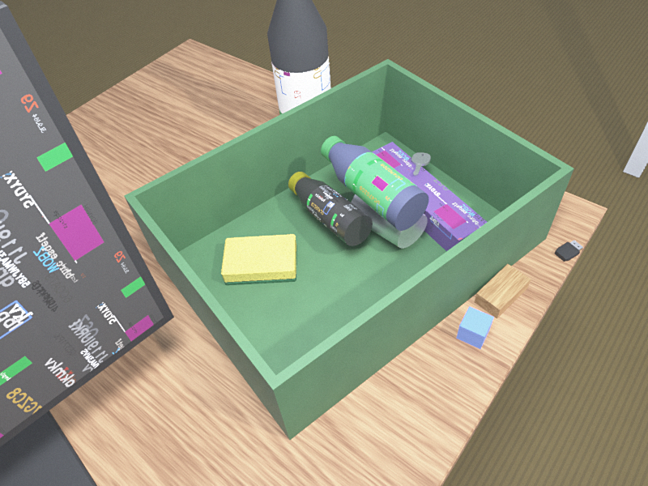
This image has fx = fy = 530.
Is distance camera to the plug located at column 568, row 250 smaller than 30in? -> Yep.
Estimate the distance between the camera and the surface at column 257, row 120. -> 34.1in.
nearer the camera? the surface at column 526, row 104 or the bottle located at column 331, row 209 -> The bottle located at column 331, row 209.
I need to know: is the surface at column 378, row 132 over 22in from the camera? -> Yep.
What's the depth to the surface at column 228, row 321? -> 19.1in.
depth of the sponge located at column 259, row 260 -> 25.4in.
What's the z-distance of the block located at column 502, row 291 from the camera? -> 23.8in.
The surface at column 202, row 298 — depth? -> 20.0in.
